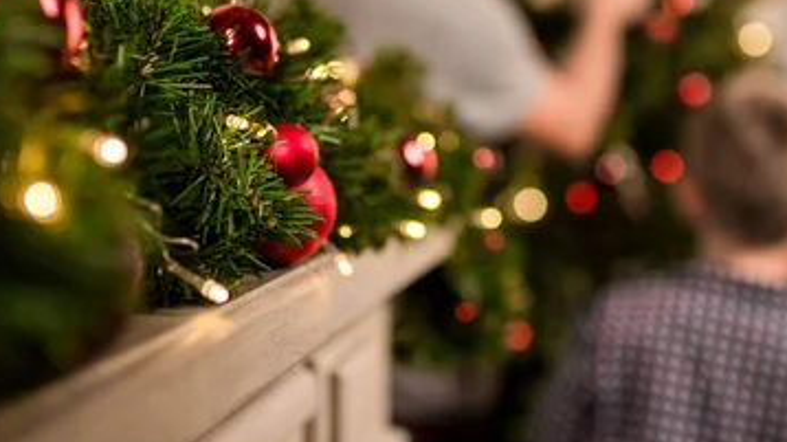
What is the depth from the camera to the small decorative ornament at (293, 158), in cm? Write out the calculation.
Edge pixels: (293, 122), (293, 186)
Real size parallel to the image plane: about 3.9 cm
Size in pixels = 186 - 122 = 64 px
Focal length: about 1010 px
Depth = focal length * real size / size in pixels = 1010 * 3.9 / 64 = 61.5 cm
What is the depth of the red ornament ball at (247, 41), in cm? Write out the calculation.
Edge pixels: (221, 4), (271, 70)
Real size parallel to the image plane: about 5.2 cm
Size in pixels = sqrt((271 - 221)^2 + (70 - 4)^2) = 83 px
Depth = focal length * real size / size in pixels = 1010 * 5.2 / 83 = 63.3 cm
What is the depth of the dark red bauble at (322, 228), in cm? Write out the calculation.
Edge pixels: (327, 173), (273, 265)
Real size parallel to the image plane: about 7.1 cm
Size in pixels = sqrt((327 - 273)^2 + (265 - 173)^2) = 107 px
Depth = focal length * real size / size in pixels = 1010 * 7.1 / 107 = 67.0 cm
